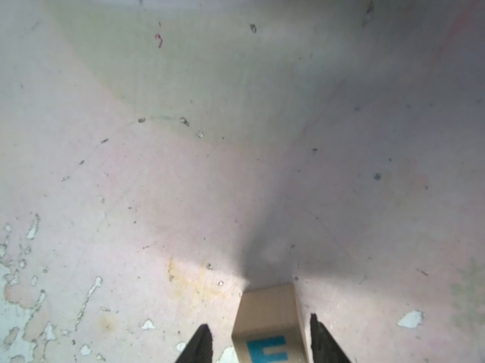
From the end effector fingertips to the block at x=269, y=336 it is 0.4 cm.
